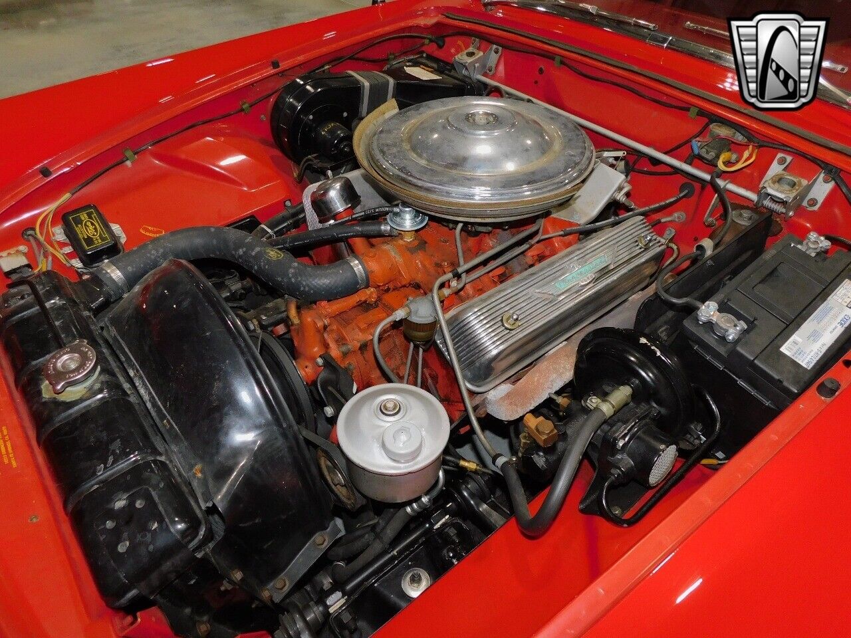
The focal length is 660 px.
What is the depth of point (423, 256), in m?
1.01
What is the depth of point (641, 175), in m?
1.21
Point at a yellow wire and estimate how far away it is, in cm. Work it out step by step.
Location: (46, 233)
Opposite edges: (46, 269), (60, 197)
Span in the image = √((60 − 46)² + (269 − 197)²) = 73 px
Physical span ≈ 11.3 cm
Depth = focal length × physical span / span in the image = 660 × 11.3 / 73 = 102.2 cm
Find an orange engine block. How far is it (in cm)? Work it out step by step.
Location: (389, 294)
Opposite edges: (297, 363), (547, 220)
Span in the image = √((547 − 297)² + (363 − 220)²) = 288 px
Physical span ≈ 43.6 cm
Depth = focal length × physical span / span in the image = 660 × 43.6 / 288 = 99.9 cm
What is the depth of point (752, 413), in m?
0.83
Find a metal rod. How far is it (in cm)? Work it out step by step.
Location: (626, 141)
Opposite edges: (476, 78), (754, 197)
Span in the image = √((754 − 476)² + (197 − 78)²) = 302 px
Physical span ≈ 51.4 cm
Depth = focal length × physical span / span in the image = 660 × 51.4 / 302 = 112.3 cm
